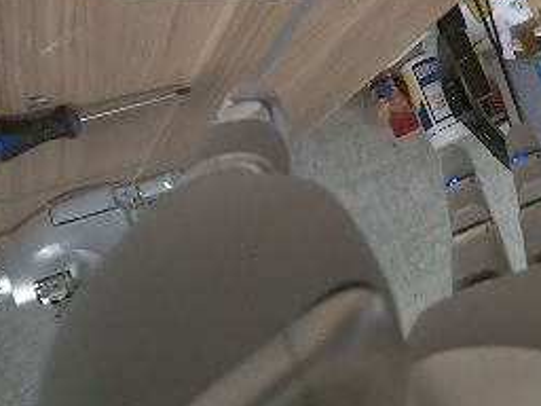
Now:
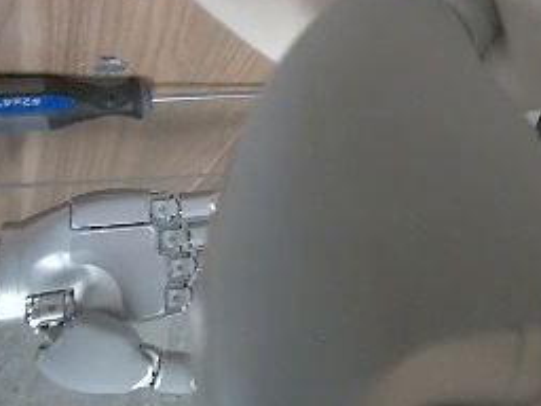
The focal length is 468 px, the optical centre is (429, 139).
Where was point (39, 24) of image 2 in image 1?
out of view
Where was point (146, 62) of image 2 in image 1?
[67, 93]
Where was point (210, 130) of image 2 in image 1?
[138, 128]
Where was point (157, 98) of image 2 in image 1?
[84, 118]
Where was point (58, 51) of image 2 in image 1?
out of view
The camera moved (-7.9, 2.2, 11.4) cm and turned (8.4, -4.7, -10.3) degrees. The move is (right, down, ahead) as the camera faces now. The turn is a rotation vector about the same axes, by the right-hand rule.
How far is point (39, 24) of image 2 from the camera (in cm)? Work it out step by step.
In image 1: out of view, so can't triangulate
Depth ≈ 27.3 cm
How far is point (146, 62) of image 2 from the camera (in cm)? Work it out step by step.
In image 1: (67, 93)
Lens distortion: small, but non-square pixels can throw off triangulation
Depth ≈ 33.7 cm
